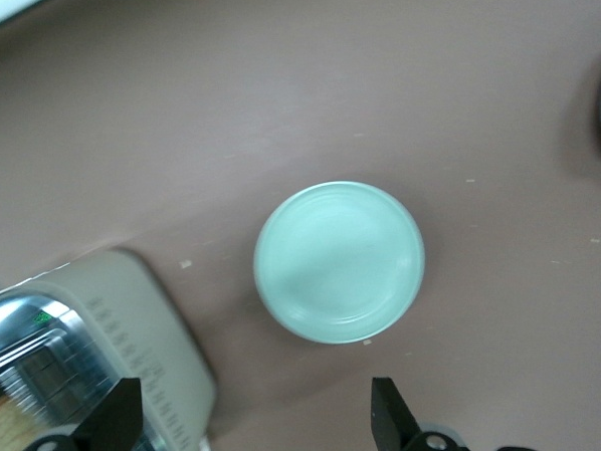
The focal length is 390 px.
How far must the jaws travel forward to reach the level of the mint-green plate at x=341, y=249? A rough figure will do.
About 13 inches

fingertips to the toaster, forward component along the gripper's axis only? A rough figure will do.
About 6 inches

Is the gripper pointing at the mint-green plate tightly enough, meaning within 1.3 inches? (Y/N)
N

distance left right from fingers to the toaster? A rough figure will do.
Left: 7 inches

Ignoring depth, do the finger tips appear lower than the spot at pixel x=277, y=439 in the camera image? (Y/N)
N

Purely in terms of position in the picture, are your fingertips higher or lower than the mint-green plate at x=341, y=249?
Lower

